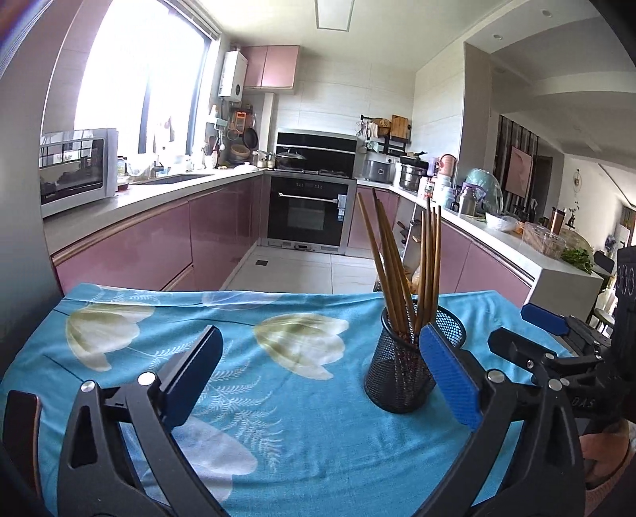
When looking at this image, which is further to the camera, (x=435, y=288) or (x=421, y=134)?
(x=421, y=134)

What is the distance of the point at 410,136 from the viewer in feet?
8.424

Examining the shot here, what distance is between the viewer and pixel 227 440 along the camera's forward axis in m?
0.165

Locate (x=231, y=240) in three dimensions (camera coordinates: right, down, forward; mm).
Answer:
(-644, -114, 1679)

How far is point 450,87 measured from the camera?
1.516m

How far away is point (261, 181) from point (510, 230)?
213.2 centimetres

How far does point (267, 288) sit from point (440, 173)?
1.604 meters

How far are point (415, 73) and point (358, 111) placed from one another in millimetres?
964

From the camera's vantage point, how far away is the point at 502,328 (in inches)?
5.07

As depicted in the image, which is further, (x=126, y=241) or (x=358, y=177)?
(x=358, y=177)

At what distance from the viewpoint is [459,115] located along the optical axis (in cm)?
144.0

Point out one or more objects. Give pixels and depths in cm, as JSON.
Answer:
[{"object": "chopsticks", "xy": [402, 271], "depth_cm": 25.3}]

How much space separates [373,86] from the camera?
2376mm

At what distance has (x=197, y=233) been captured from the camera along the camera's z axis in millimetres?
1131

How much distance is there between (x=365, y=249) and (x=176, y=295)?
233.4 centimetres

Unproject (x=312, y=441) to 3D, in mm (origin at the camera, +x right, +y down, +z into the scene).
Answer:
(-8, 173, 182)

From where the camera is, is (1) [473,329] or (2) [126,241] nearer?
(1) [473,329]

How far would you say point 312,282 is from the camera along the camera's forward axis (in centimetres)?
198.5
